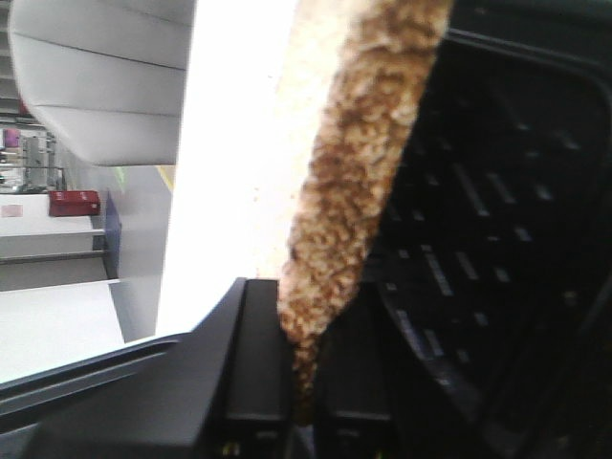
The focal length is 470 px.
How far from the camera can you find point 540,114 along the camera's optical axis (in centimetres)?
10.9

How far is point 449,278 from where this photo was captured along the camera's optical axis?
133 mm

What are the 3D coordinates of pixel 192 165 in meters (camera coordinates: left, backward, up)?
(0.121, -0.497, 0.045)

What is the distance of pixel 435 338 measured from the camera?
0.137 m

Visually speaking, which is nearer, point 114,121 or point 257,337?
point 257,337

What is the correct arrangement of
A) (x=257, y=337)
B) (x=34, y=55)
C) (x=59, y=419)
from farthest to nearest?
(x=34, y=55) → (x=257, y=337) → (x=59, y=419)

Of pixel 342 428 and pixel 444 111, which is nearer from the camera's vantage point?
pixel 342 428

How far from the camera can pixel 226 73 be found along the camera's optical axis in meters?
0.413

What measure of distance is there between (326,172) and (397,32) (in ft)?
0.082

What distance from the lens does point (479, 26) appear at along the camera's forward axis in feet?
0.404

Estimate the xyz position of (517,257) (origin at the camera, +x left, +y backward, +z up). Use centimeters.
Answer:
(-5.1, -11.4, -1.2)

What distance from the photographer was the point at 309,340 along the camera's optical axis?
9.1 cm

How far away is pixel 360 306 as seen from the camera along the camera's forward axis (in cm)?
10.0

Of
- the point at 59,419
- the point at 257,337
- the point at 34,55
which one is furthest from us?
the point at 34,55

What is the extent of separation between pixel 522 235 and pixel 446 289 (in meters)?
0.029

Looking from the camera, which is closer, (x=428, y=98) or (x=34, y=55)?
(x=428, y=98)

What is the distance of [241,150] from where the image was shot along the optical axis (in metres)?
0.389

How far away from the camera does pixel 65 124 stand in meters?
1.099

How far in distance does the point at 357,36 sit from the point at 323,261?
3.9 cm

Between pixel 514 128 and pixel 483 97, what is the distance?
0.045 ft

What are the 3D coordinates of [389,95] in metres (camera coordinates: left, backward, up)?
(-0.013, -0.076, 0.018)

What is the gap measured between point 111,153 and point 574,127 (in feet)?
3.742

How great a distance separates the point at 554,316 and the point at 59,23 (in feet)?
3.978
